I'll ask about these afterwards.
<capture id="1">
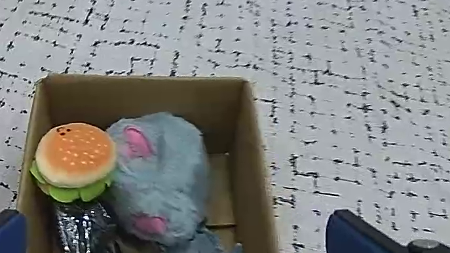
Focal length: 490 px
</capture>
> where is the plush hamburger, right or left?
left
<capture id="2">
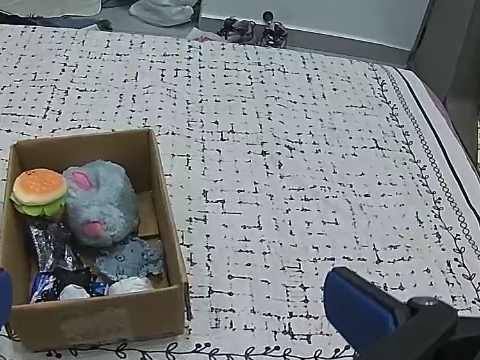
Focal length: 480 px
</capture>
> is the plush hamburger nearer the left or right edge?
left
